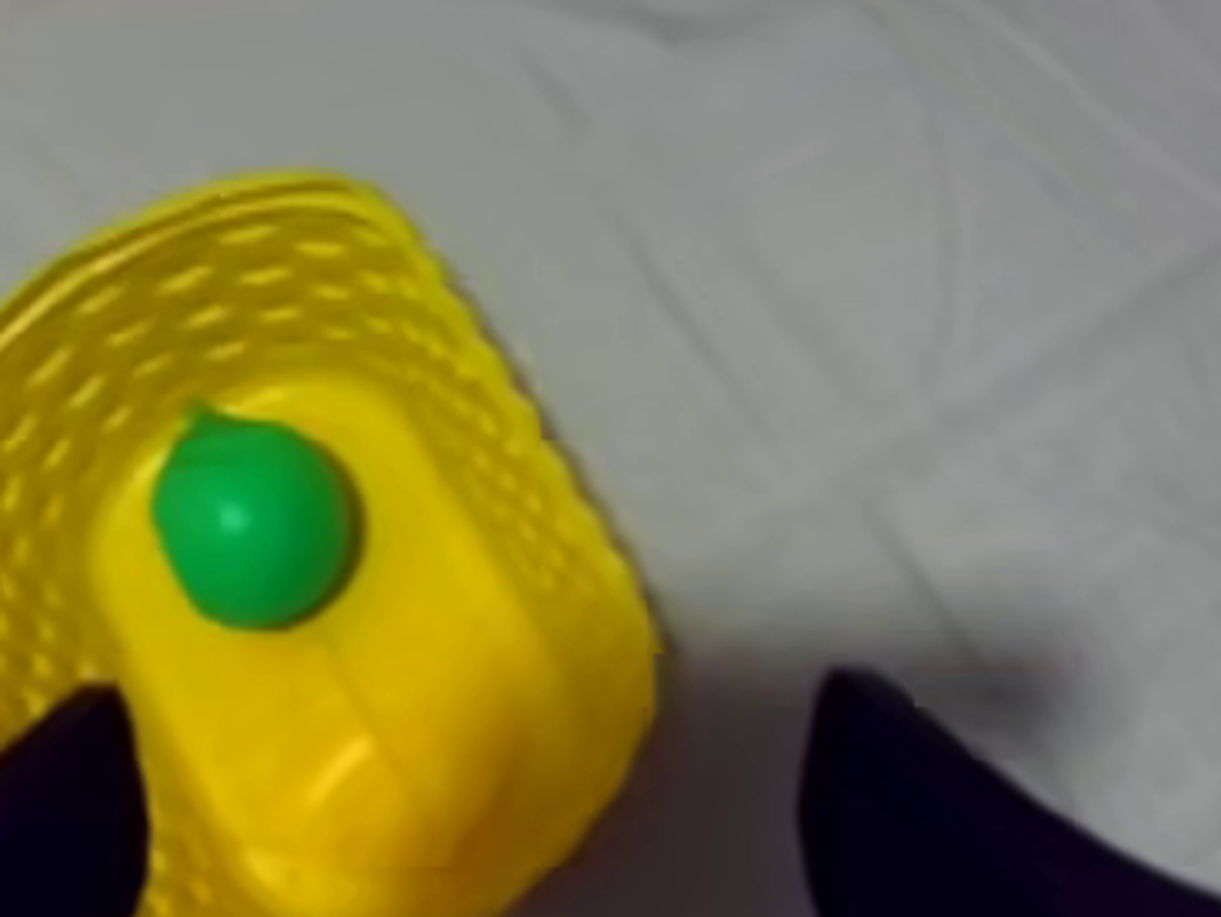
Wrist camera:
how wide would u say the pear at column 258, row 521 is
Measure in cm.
About 6.7 cm.
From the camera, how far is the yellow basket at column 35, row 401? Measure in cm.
That's 38.5 cm.
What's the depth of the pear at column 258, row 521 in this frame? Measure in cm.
Roughly 38.8 cm from the viewpoint.
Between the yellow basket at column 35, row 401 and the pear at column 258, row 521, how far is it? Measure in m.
I get 0.081 m.
